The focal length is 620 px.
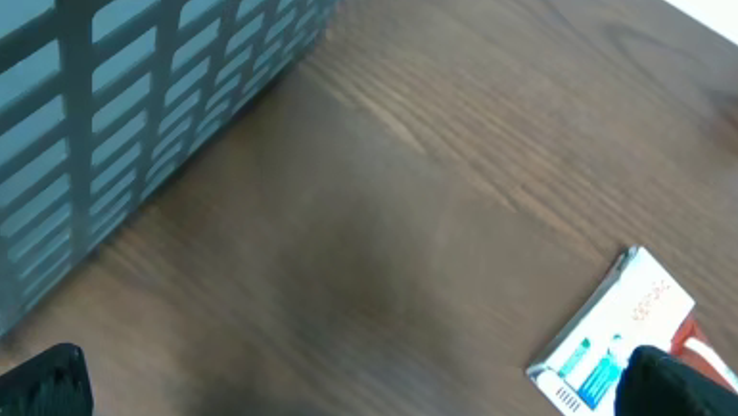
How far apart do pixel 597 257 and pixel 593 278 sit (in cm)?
1.8

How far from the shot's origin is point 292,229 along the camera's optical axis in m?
0.377

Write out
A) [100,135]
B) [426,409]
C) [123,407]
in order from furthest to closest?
[426,409]
[123,407]
[100,135]

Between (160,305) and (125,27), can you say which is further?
(160,305)

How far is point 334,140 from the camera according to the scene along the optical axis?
0.415m

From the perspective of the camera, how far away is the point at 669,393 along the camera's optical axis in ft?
0.274

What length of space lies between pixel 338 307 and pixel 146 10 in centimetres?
22.6

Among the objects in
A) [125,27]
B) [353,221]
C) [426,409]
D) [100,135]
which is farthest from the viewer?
[353,221]

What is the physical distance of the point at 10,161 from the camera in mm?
173

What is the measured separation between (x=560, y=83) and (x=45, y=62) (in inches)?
16.88

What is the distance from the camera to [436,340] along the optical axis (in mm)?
374

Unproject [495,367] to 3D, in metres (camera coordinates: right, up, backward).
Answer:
(0.074, -0.093, -0.378)

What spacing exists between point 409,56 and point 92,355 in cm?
30.0

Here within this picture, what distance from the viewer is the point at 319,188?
39.5cm

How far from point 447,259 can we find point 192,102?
19.6 centimetres

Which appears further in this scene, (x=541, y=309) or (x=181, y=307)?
(x=541, y=309)

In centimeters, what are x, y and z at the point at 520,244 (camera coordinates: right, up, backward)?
(10.1, -2.4, -42.4)

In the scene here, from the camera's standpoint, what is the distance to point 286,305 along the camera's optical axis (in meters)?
0.355

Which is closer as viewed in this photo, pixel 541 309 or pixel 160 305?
pixel 160 305

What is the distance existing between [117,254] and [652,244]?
364mm

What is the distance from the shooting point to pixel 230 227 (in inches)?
14.40

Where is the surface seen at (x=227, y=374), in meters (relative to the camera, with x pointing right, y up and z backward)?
(-0.074, -0.086, -0.329)

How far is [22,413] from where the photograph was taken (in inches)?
3.07
